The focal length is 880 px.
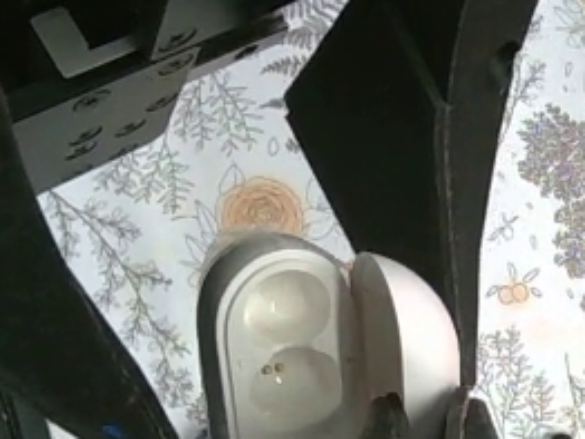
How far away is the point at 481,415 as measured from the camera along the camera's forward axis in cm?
12.8

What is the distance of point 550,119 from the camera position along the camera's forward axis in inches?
18.16

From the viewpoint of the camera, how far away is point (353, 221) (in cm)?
18.9

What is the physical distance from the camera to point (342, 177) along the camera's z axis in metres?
0.184

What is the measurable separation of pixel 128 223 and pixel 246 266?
0.915 ft

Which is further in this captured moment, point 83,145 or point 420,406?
point 83,145

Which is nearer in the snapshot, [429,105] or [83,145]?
[429,105]

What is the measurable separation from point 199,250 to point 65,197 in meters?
0.062

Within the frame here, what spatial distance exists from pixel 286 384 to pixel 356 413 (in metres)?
0.014

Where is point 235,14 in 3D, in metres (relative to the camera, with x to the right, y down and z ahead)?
(-0.008, -0.031, 0.141)

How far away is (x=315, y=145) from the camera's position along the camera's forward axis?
0.625ft

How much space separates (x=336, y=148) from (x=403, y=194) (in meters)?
0.023

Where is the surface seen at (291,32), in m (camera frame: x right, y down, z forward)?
(0.001, -0.091, 0.447)

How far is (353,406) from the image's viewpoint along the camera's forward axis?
154 mm

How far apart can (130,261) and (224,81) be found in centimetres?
9.7

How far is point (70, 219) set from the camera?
0.413 meters

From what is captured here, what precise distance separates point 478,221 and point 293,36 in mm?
299

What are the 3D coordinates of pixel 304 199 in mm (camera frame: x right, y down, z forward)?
(7, -9, 431)

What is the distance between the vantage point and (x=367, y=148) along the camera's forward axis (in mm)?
169

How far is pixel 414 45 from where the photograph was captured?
14.2 cm
